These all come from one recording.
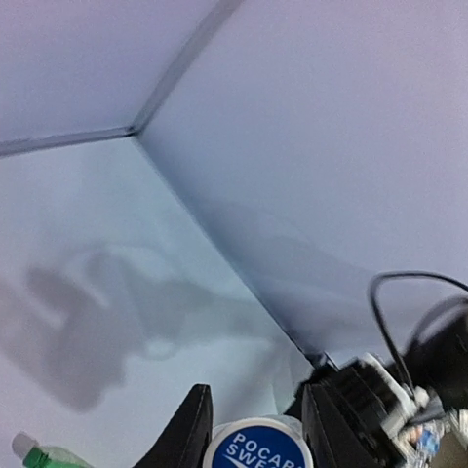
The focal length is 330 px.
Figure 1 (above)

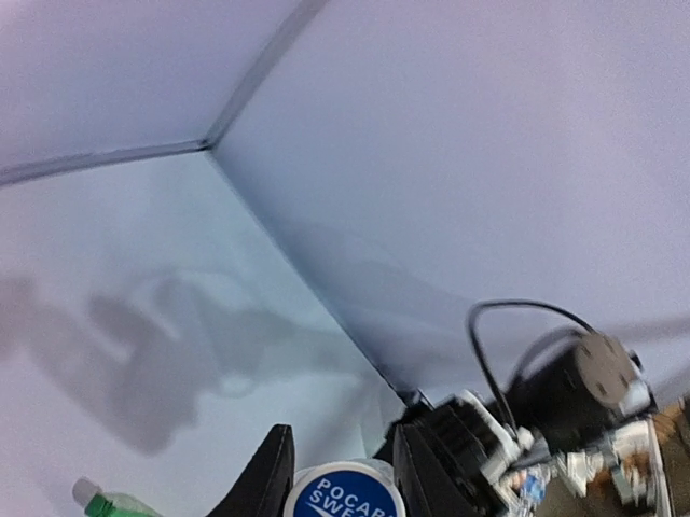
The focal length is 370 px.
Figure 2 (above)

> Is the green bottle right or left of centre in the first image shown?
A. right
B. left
B
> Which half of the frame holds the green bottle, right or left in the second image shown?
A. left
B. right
A
